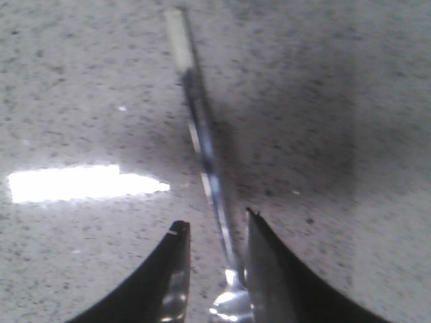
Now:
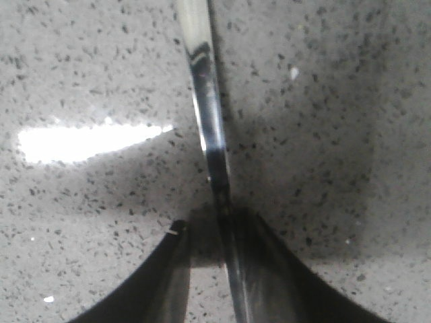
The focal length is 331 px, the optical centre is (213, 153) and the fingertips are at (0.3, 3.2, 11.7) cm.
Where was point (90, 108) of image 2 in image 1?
[108, 100]
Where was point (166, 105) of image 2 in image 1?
[160, 96]
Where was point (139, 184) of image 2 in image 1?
[144, 154]
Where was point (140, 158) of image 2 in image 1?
[144, 135]
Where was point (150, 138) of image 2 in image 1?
[151, 120]
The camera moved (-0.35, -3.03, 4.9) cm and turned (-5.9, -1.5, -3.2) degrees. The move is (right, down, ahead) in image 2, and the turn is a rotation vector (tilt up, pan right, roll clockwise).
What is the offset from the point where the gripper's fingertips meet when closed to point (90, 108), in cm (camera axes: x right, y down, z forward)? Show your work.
In image 1: (108, 100)
Lens distortion: small
Without the rotation = (108, 100) rotated by (5.9, 1.5, 3.2) degrees = (119, 59)
Disparity in y = 59 - 108 = -49 px
Pixels from centre = 59 - 153 = -94 px
Depth = (focal length * move down - pixels from centre * move ahead) / disparity = (331 * (-3.03) - (-94) * 4.9) / (-49) = (-1002.93 - (-460.6)) / (-49) = -542.33 / (-49) = 11.1 cm
Right of the camera = (x - centre x) * depth / focal length = (90 - 213) * 11.1 / 331 = -4.1 cm
Down from the camera = (y - centre y) * depth / focal length = (108 - 153) * 11.1 / 331 = -1.5 cm
Offset = (right, down, depth) - fingertips = (-4.1, -1.5, 11.1) - (0.3, 3.2, 11.7) = (-4.4, -4.7, -0.6) cm
Between the fingers? no
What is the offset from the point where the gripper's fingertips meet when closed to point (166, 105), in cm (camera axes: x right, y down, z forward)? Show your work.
In image 1: (160, 96)
Lens distortion: small
Without the rotation = (160, 96) rotated by (5.9, 1.5, 3.2) degrees = (172, 58)
Disparity in y = 58 - 105 = -47 px
Pixels from centre = 58 - 153 = -95 px
Depth = (focal length * move down - pixels from centre * move ahead) / disparity = (331 * (-3.03) - (-95) * 4.9) / (-47) = (-1002.93 - (-465.5)) / (-47) = -537.43 / (-47) = 11.4 cm
Right of the camera = (x - centre x) * depth / focal length = (166 - 213) * 11.4 / 331 = -1.6 cm
Down from the camera = (y - centre y) * depth / focal length = (105 - 153) * 11.4 / 331 = -1.7 cm
Offset = (right, down, depth) - fingertips = (-1.6, -1.7, 11.4) - (0.3, 3.2, 11.7) = (-1.9, -4.9, -0.3) cm
Between the fingers? no
